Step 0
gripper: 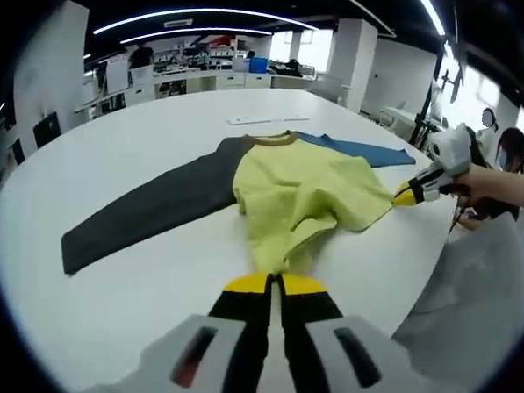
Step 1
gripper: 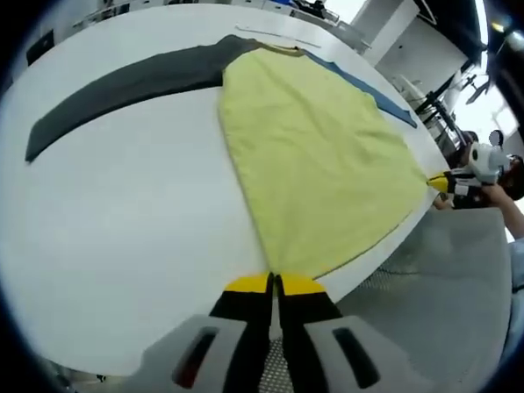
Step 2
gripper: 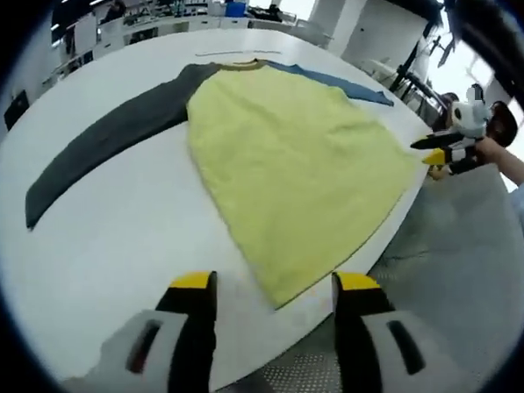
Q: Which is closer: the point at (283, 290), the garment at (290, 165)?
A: point at (283, 290)
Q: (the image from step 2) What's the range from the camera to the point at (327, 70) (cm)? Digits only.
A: 47.4
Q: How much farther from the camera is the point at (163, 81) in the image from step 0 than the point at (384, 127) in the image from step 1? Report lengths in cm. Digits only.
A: 138.0
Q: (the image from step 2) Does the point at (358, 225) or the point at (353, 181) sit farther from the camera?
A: point at (353, 181)
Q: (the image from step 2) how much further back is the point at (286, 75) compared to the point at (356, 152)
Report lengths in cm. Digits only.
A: 10.1
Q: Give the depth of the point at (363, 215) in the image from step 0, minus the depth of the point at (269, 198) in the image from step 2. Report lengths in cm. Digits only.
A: 7.9
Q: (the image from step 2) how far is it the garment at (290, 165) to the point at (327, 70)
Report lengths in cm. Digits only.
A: 50.1
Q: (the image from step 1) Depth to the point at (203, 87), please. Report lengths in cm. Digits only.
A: 19.3
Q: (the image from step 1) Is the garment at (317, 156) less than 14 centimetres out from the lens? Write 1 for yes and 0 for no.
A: 0
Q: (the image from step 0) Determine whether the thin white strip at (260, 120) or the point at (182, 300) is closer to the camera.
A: point at (182, 300)
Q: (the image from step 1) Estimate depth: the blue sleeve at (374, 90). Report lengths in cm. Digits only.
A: 39.5
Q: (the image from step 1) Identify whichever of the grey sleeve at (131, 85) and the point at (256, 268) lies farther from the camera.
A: grey sleeve at (131, 85)
